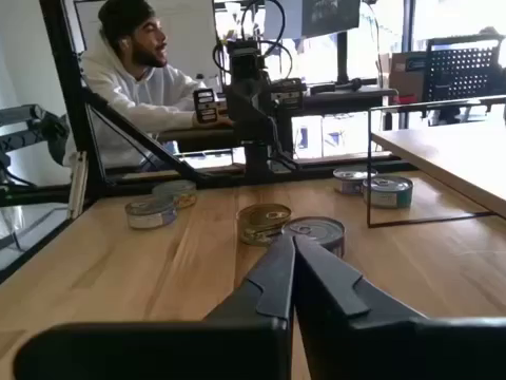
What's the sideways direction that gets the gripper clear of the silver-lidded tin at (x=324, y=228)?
Left.
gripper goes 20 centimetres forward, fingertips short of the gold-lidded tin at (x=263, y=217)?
Yes.
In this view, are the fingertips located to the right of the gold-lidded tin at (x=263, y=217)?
Yes.
